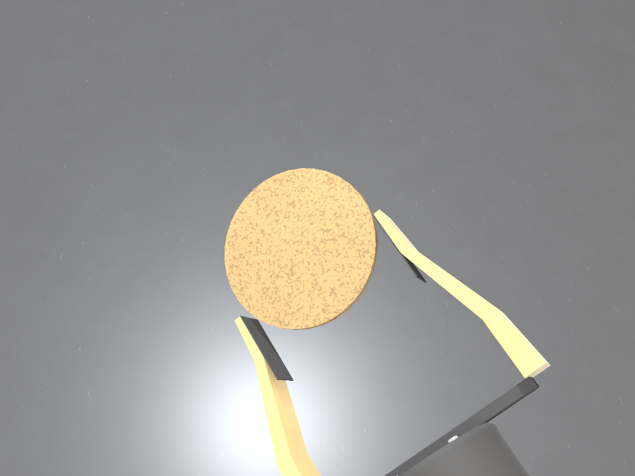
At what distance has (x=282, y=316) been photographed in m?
0.409

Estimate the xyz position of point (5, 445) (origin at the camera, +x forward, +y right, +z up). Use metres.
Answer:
(1.150, -0.478, -0.318)

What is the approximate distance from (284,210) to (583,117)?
1.241 metres

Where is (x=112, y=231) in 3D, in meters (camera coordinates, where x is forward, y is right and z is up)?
(1.382, -0.378, 0.012)

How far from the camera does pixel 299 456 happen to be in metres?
0.391

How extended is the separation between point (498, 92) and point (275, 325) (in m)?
1.265

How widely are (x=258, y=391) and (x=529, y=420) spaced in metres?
0.420

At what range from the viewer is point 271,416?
390 mm

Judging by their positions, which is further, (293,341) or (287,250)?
(293,341)

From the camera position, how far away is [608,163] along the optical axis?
1436 mm

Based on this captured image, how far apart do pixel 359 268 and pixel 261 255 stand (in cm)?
5.9

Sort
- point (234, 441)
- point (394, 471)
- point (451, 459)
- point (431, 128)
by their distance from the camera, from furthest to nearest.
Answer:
point (431, 128)
point (234, 441)
point (394, 471)
point (451, 459)

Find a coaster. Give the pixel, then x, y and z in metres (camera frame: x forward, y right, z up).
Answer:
(301, 249), at (0.413, -0.009, -0.006)

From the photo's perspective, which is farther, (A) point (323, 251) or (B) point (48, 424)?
(B) point (48, 424)

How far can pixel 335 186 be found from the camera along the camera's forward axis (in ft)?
1.356

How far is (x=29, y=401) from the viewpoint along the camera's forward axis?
1192mm

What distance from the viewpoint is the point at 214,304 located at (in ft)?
4.213

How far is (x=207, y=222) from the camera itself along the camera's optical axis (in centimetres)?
138.6
